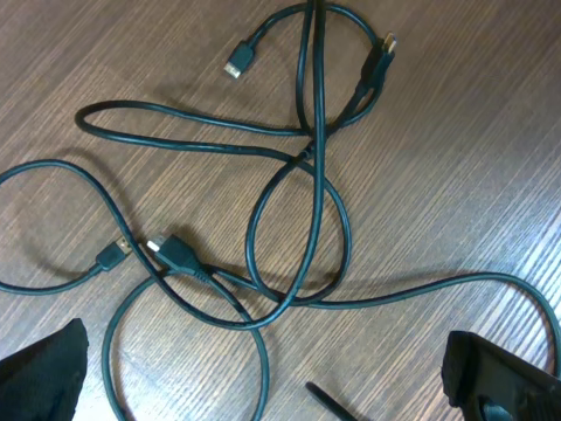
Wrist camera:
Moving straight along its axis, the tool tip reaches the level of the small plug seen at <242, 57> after 25.0cm.
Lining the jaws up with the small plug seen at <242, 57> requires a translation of 2.4cm left and 5.6cm up.
